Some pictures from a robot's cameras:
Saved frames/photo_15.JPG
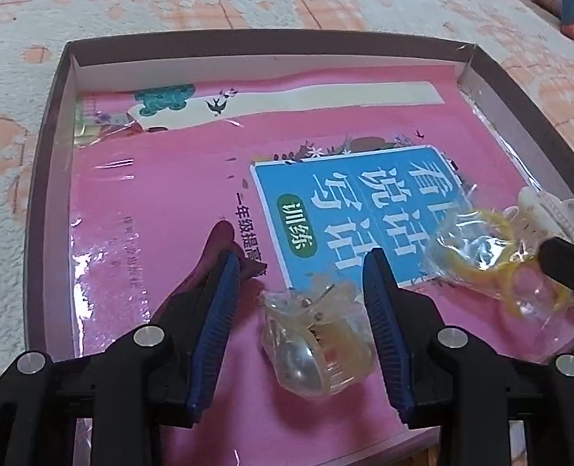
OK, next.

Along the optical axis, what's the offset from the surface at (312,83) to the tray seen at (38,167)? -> About -111 mm.
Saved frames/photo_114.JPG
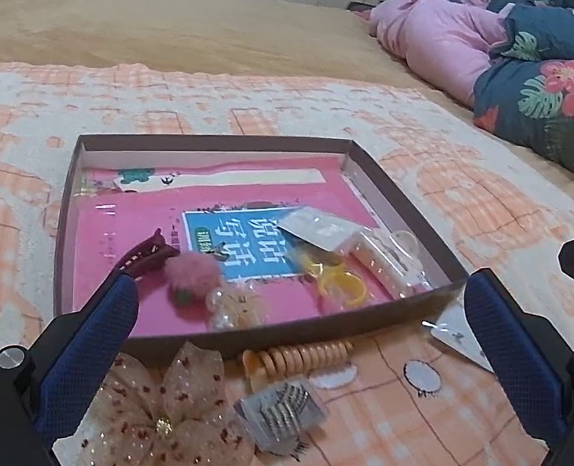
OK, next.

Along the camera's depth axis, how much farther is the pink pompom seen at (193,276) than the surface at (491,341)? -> About 163 mm.
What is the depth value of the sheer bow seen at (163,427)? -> About 177 mm.
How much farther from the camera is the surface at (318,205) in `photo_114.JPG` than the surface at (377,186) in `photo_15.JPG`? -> 191 mm.
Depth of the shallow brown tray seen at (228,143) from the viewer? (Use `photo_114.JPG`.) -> About 403 mm.
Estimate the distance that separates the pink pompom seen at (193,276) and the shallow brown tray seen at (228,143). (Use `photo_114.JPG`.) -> About 188 mm.
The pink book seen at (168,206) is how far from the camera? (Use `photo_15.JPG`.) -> About 184 mm.
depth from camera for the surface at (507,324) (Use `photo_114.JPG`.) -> About 87 mm.
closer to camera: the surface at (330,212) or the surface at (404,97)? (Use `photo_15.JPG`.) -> The surface at (330,212).
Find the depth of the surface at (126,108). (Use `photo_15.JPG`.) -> About 212 mm.
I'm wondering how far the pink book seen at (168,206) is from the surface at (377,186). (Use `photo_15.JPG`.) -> About 109 mm.
